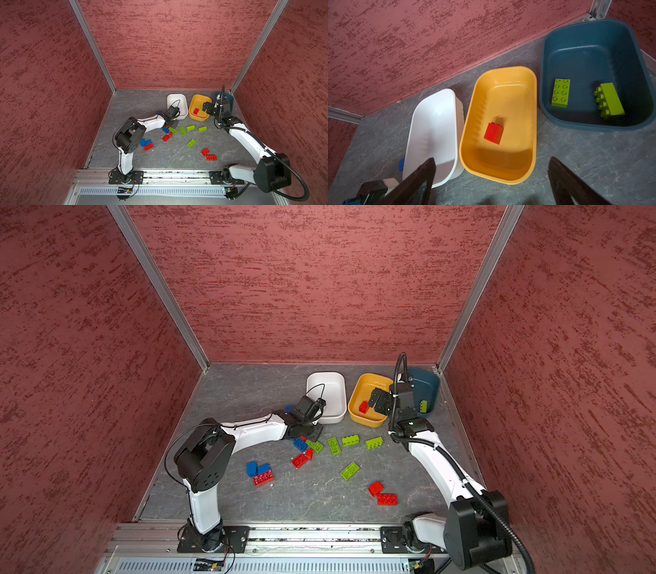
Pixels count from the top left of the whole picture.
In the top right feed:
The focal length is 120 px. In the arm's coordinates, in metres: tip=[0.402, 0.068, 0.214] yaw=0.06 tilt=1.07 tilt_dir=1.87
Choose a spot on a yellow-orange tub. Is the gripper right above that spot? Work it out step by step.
Yellow-orange tub: at (505, 83)
Spot straight below the gripper: (522, 170)
Error right in the image: about -0.021 m
Error up in the image: about 0.219 m
Image right, in the arm's axes = (cos(yaw), sin(yaw)) = (cos(0.06), sin(0.06)) = (0.998, 0.060)
Image up, in the arm's axes = (-sin(yaw), cos(yaw)) = (-0.060, 0.998)
Move = error right * image right + error up * image up = -0.021 * (0.998, 0.060) + 0.219 * (-0.060, 0.998) = (-0.034, 0.217) m
Goal = tip + move = (0.402, 0.068) + (-0.034, 0.217) = (0.368, 0.285) m
Distance to move = sqrt((-0.034)^2 + 0.217^2) = 0.220 m
Lined up (within 0.02 m)? 0.220 >= 0.02, so no
